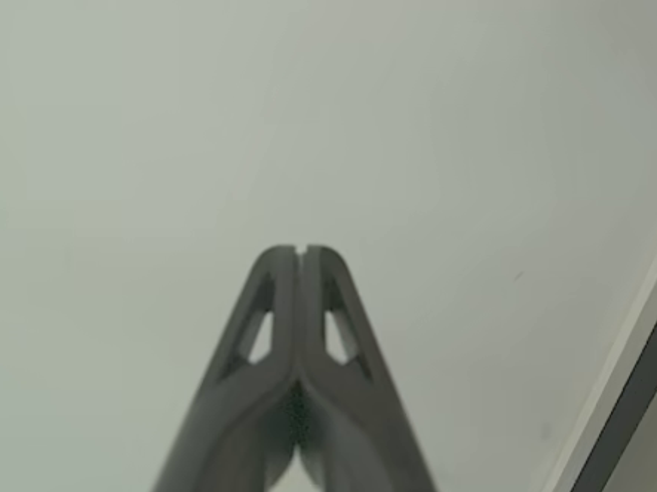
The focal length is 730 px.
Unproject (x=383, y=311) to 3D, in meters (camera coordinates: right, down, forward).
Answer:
(0.050, 0.061, 0.676)

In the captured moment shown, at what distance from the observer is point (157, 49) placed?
53.8cm

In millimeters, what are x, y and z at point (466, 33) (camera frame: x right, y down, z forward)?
(105, -165, 552)

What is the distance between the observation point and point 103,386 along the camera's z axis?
69.9 cm

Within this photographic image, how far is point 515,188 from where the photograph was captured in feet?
2.048

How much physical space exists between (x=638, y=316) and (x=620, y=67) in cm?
25.5

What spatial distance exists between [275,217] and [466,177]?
0.549ft

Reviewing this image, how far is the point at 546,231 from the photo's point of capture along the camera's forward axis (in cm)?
64.9

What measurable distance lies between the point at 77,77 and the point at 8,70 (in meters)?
0.052

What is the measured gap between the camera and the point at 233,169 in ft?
1.949

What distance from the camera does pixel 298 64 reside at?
55.3 centimetres

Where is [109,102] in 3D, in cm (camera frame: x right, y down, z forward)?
(-17.4, -11.3, 55.7)

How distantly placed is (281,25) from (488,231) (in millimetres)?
259

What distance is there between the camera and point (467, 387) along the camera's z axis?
0.734 m

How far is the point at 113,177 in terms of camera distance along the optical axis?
1.931ft

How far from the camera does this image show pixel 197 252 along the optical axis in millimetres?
631
